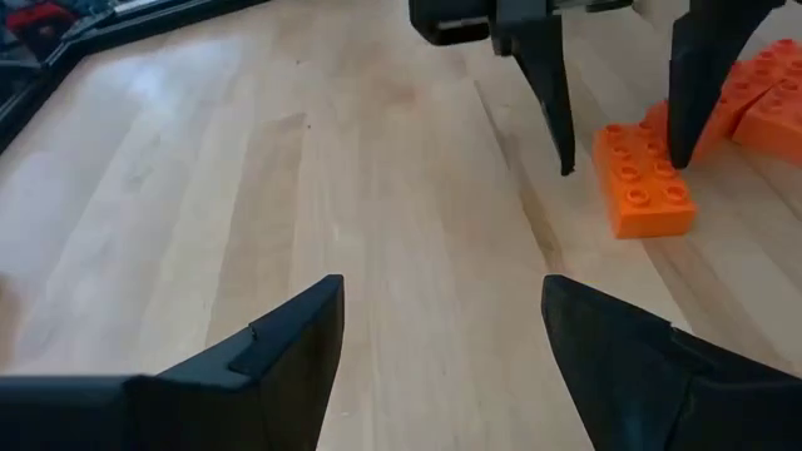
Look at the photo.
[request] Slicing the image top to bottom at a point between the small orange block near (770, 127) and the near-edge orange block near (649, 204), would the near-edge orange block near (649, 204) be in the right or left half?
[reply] Left.
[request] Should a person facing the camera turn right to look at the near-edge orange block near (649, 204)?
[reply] No.
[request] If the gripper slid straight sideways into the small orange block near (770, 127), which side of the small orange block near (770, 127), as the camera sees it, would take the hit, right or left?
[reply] Left.
